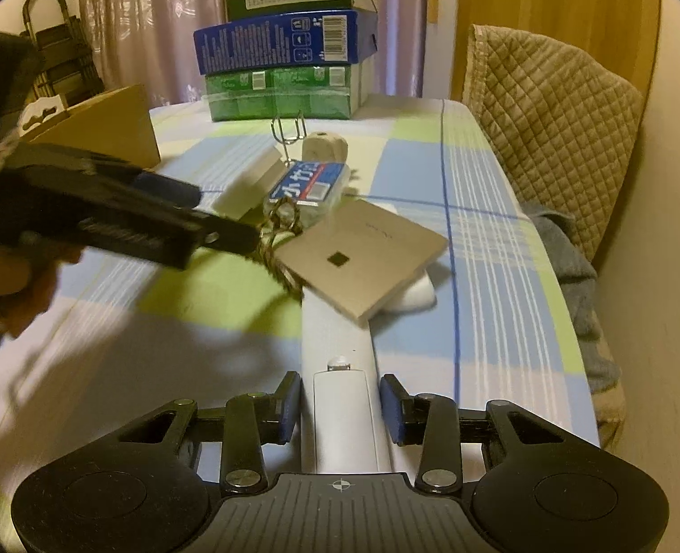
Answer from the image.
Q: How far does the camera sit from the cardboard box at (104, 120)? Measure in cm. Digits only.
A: 30.3
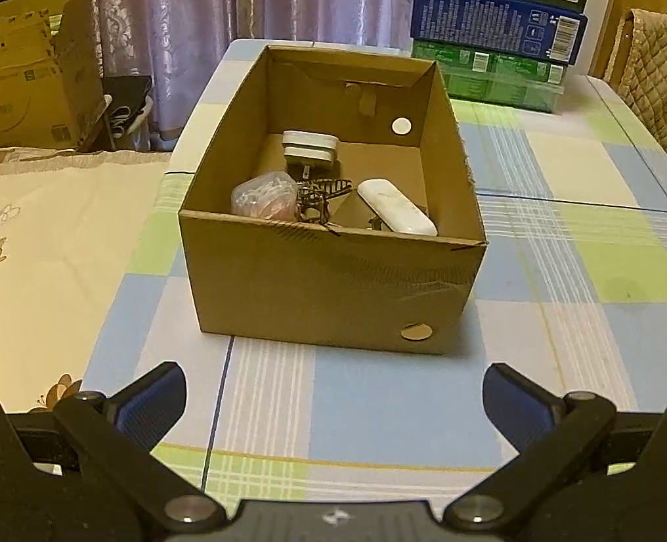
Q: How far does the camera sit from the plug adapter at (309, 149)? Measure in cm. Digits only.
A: 53.6
